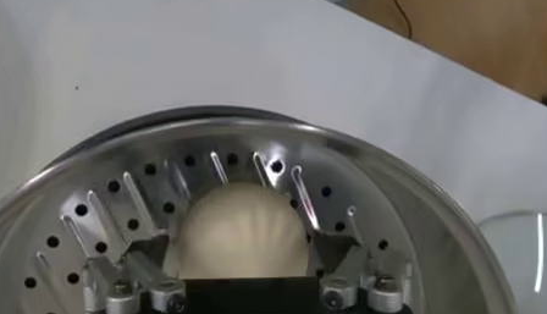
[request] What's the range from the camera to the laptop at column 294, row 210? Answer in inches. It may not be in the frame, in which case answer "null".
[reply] null
